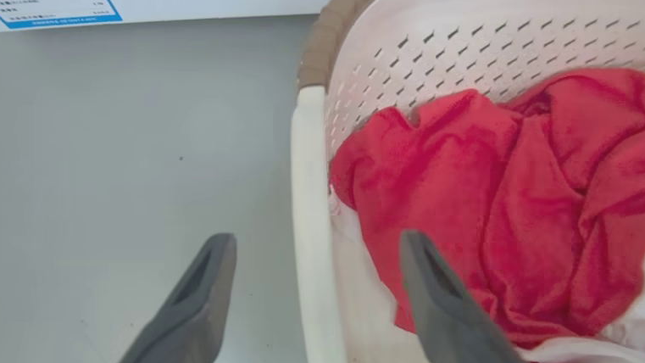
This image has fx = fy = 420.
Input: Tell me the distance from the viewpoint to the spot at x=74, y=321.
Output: 24.9 centimeters
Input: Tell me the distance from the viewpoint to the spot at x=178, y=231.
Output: 26.1 centimeters
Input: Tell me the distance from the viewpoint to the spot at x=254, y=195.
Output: 26.8 centimeters
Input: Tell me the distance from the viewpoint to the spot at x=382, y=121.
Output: 23.9 centimeters
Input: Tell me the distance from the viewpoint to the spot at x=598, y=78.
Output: 22.3 centimeters
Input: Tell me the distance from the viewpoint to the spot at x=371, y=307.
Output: 24.4 centimeters
